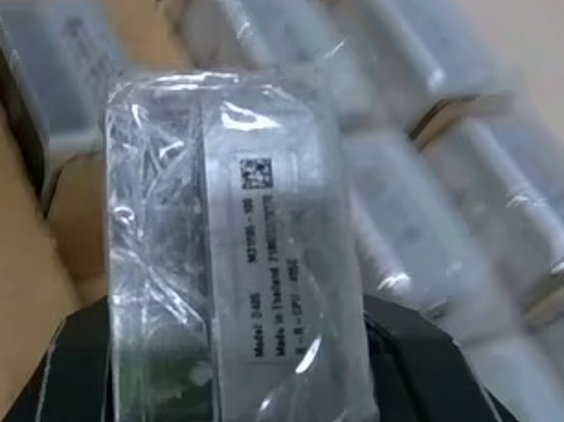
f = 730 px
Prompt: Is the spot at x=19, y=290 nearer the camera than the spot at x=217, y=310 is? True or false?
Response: false

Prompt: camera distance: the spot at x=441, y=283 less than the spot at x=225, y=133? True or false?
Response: false

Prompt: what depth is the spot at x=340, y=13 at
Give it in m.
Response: Approximately 0.191 metres.

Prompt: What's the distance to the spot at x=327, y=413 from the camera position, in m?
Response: Somewhere near 0.066 metres.

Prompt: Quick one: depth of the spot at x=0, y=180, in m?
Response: About 0.126 metres from the camera.

